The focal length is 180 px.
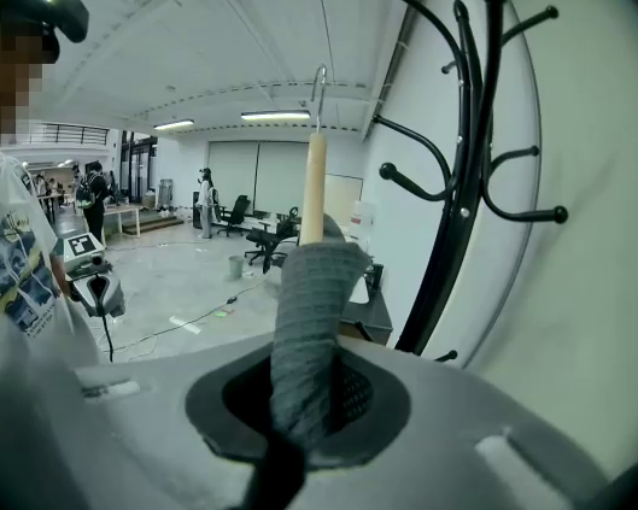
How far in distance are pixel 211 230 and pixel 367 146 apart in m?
3.89

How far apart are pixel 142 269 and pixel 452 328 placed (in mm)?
3319

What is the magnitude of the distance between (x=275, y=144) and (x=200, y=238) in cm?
264.1

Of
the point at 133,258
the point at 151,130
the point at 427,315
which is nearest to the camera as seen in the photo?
the point at 427,315

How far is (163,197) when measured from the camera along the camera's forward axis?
149.02 inches

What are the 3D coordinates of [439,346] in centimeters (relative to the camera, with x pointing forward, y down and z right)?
(54.2, 31.4, 40.8)

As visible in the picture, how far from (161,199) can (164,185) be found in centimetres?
41.4

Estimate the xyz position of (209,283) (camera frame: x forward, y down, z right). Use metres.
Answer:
(2.141, 0.402, -1.411)

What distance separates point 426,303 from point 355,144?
12.676ft

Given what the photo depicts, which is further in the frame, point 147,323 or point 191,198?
point 191,198

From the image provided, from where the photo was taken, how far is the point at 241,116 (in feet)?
7.34

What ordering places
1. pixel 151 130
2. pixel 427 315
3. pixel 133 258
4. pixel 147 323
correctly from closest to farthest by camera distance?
pixel 427 315, pixel 147 323, pixel 133 258, pixel 151 130

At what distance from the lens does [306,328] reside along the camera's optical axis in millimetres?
73

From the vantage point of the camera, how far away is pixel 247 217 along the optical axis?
13.391 feet

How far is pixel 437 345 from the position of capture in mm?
555

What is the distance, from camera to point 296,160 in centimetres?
359.5

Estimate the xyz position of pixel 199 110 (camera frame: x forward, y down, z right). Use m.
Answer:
(2.320, -2.604, -2.143)

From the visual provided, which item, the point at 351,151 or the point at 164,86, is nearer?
the point at 164,86

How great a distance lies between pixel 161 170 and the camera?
3.77 meters

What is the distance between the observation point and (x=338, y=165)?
3.46 meters

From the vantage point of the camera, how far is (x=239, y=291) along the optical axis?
214.5 cm

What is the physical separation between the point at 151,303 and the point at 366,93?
12.114 ft

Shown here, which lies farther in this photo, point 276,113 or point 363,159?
point 363,159
